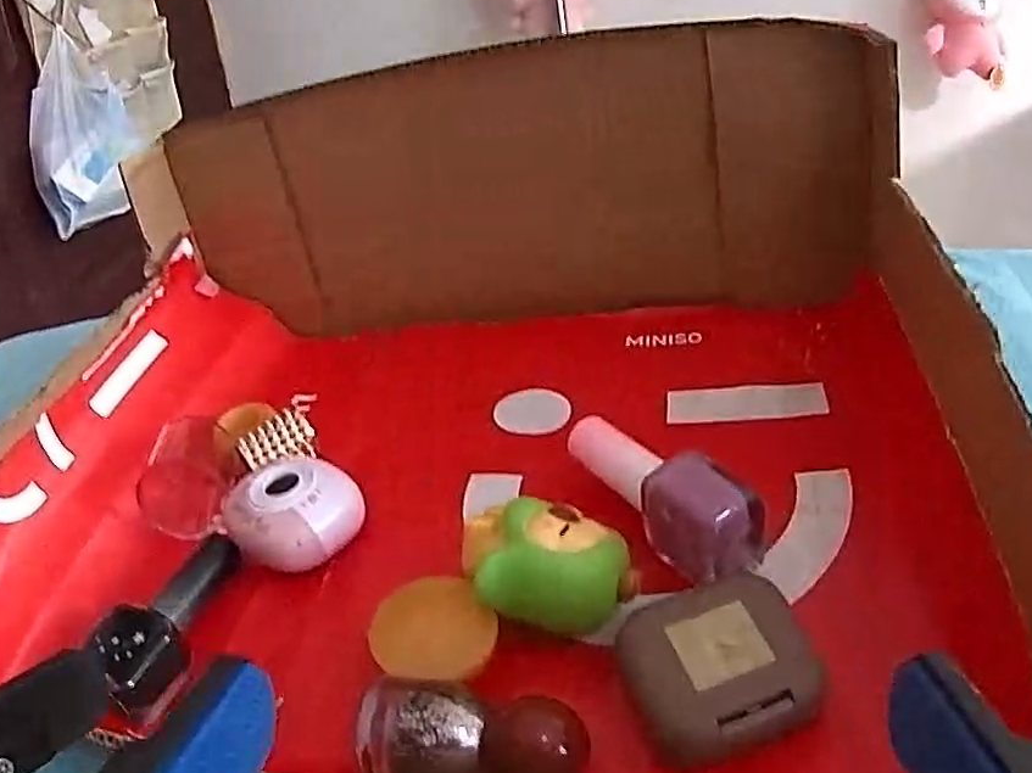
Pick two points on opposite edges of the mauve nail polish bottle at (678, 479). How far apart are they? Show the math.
True span ≈ 2.6 cm
Edge pixels: (644, 523), (699, 453)
Span in pixels = √((699 - 644)² + (523 - 453)²) = 89 px
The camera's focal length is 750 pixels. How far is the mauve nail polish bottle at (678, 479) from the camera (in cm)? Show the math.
Distance = focal length × true span / span in pixels = 750 × 2.6 / 89 = 21.9 cm
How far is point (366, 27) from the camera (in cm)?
120.6
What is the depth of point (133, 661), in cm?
20.0
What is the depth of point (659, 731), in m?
0.174
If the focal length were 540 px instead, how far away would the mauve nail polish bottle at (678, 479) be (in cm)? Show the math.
Distance = focal length × true span / span in pixels = 540 × 2.6 / 89 = 15.8 cm
